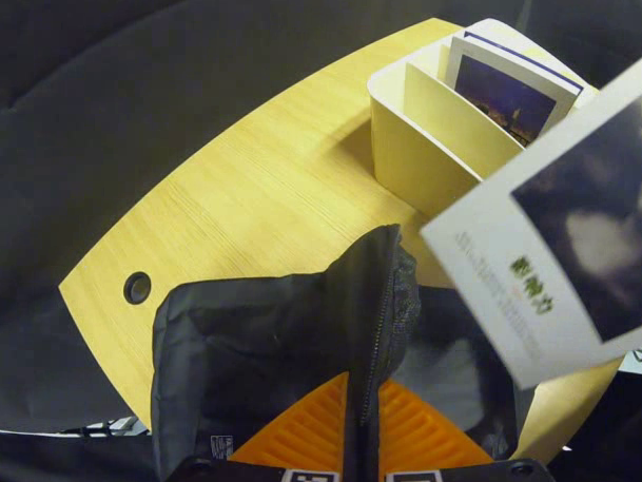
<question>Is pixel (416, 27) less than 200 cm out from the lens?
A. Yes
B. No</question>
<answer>A. Yes</answer>
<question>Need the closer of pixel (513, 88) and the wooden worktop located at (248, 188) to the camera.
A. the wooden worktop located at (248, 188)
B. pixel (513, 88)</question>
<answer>B. pixel (513, 88)</answer>
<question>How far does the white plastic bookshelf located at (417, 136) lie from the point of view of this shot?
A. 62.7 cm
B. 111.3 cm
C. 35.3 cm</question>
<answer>C. 35.3 cm</answer>
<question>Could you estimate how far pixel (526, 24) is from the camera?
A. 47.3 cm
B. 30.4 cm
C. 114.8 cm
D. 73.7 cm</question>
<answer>D. 73.7 cm</answer>
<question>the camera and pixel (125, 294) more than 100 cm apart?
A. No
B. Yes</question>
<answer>A. No</answer>
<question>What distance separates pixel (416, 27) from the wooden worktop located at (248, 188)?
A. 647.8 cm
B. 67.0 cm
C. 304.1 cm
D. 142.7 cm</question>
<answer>B. 67.0 cm</answer>
